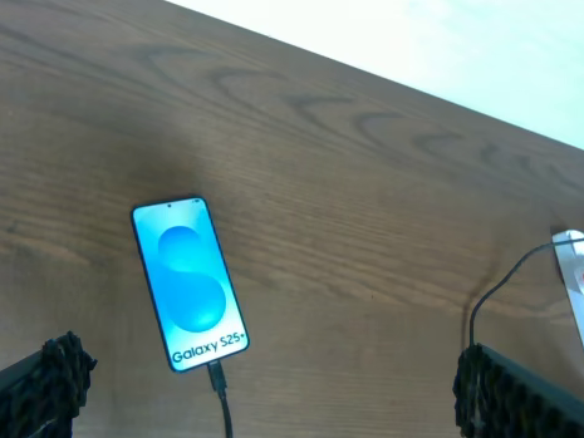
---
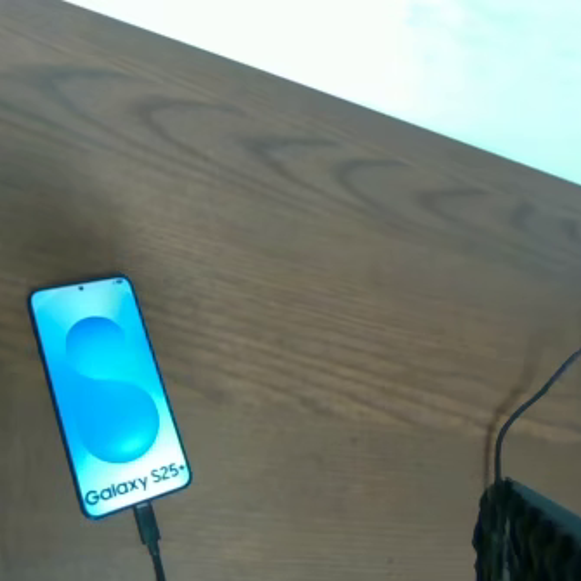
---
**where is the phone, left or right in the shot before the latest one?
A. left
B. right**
A

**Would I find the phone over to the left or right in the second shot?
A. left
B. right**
A

